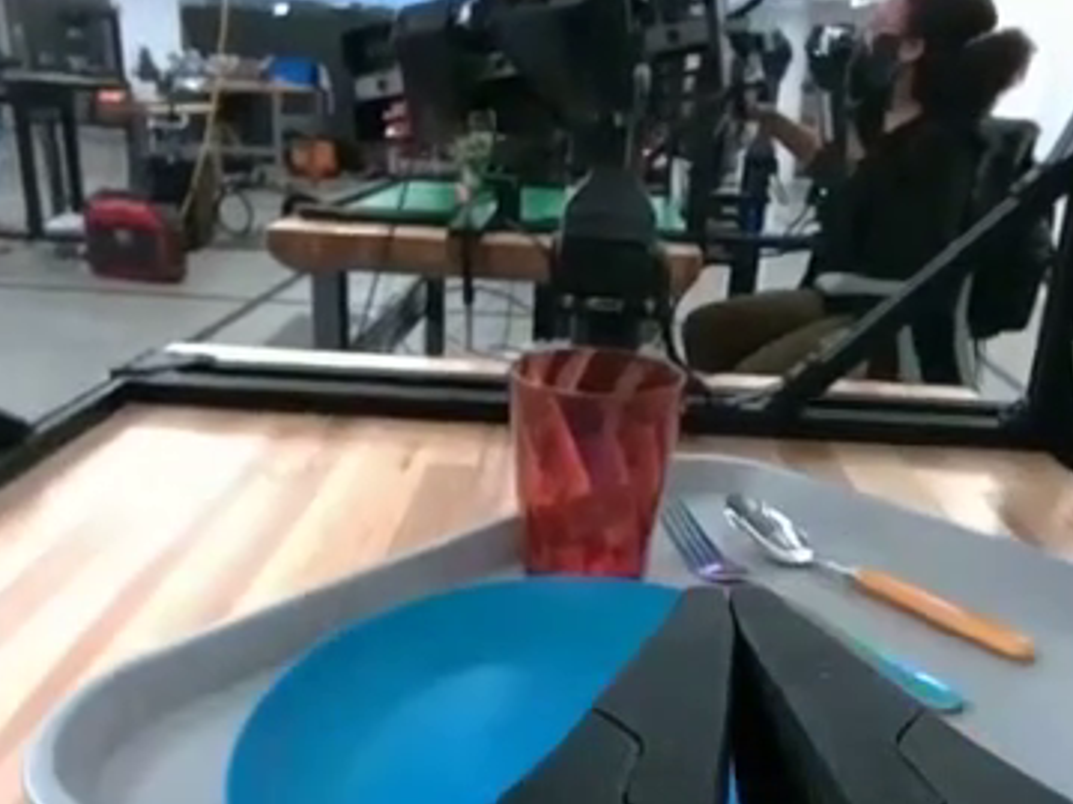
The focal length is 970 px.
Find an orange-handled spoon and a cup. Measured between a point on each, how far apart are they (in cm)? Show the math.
Orange-handled spoon: at (754, 518), depth ≈ 59.5 cm
Cup: at (590, 473), depth ≈ 48.4 cm
Offset in the image plane ≈ 9.9 cm
Depth offset = 59.5 - 48.4 = 11.1 cm
Straight-line distance = √(offset in the image plane² + depth offset²) = √(9.9² + 11.1²) = 14.9 cm
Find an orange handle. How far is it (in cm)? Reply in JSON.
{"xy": [883, 587], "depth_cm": 52.1}
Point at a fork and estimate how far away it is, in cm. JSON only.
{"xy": [703, 557], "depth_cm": 54.9}
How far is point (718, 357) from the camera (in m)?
2.456
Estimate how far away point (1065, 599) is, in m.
0.508
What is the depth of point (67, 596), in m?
0.478
